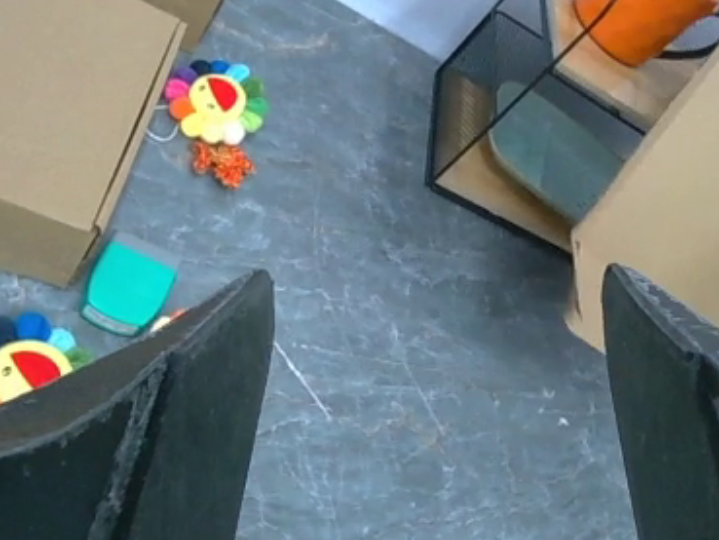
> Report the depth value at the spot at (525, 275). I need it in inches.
26.2 inches
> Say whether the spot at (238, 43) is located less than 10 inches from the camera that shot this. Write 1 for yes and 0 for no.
0
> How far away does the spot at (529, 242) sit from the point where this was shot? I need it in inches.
27.2 inches
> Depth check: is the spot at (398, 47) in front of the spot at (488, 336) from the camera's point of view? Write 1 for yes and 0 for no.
0
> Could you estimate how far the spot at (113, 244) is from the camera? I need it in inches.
17.9 inches
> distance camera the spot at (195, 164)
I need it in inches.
20.9 inches
